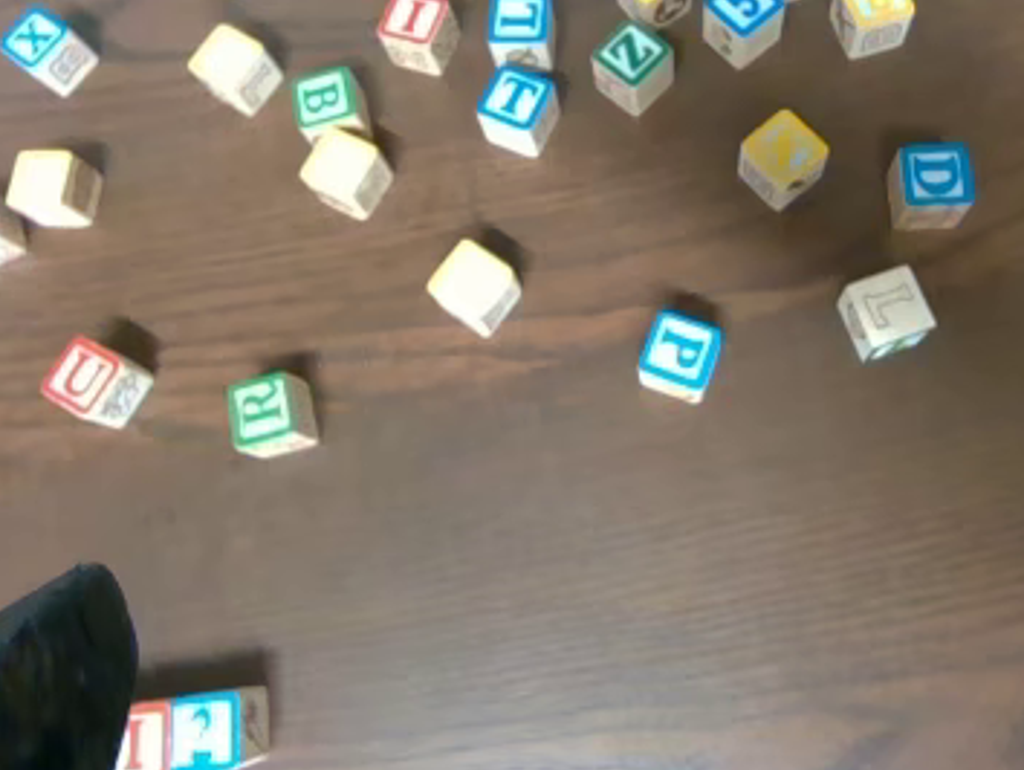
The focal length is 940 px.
Sliding the cube at (94, 386) over to the block at (44, 44) would move it in the image in this vertical direction: up.
For it to be horizontally centred in the picture, the cube at (94, 386) would have to travel to the right.
